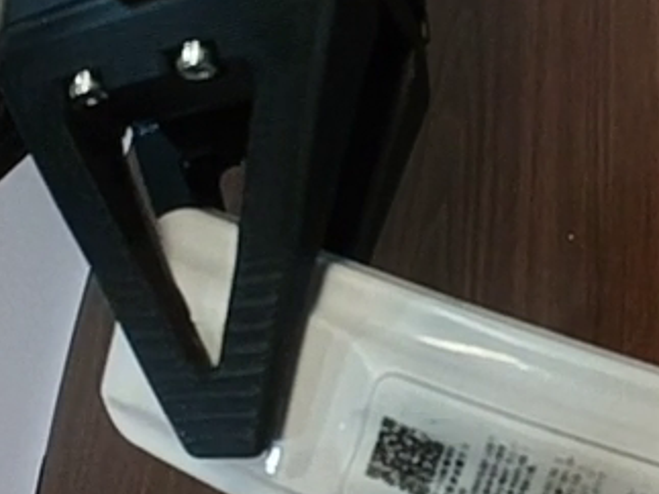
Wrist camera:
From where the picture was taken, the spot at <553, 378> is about 10 cm away.
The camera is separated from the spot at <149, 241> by 12 cm.
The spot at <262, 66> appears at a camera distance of 10 cm.
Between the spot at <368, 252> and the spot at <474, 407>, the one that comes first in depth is the spot at <474, 407>.
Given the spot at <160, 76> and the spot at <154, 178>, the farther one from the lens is the spot at <154, 178>.
